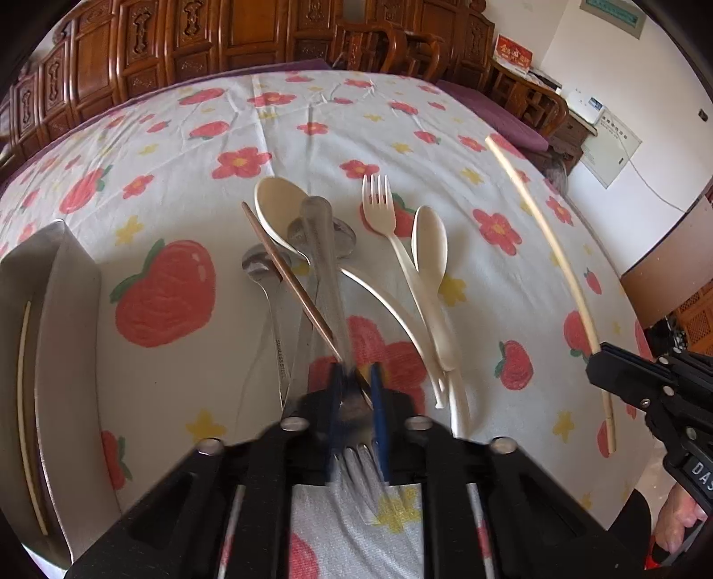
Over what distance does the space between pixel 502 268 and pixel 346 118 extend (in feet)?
0.83

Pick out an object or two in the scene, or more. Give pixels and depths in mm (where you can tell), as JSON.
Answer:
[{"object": "cream spoon", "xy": [279, 209], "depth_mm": 152}, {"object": "pale chopstick", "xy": [20, 401]}, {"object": "cream fork", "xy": [378, 201], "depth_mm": 205}, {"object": "brown chopstick", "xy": [290, 276], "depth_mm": 143}, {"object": "grey tray", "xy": [67, 312]}, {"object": "steel fork", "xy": [330, 285], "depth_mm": 143}]

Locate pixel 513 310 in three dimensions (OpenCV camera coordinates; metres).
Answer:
(0.117, 0.005, 0.181)

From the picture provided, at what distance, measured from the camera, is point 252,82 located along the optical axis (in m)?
0.33

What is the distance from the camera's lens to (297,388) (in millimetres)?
129

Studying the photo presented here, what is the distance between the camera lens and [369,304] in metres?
0.16

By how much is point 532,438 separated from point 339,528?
0.13 meters

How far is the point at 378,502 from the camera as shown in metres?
0.11

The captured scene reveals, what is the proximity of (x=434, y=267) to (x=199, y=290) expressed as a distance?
151mm

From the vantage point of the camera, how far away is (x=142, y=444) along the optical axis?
98mm

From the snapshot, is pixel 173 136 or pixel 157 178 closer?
pixel 157 178

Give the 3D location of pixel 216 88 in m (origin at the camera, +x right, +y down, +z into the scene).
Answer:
(-0.238, -0.365, 0.312)

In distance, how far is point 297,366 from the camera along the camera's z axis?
0.14 metres

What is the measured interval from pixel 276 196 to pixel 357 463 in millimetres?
156

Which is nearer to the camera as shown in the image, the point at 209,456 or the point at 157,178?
the point at 209,456

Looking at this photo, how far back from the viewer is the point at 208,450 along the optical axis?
63 mm

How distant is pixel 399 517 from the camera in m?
0.11

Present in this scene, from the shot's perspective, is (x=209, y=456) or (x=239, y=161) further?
(x=239, y=161)
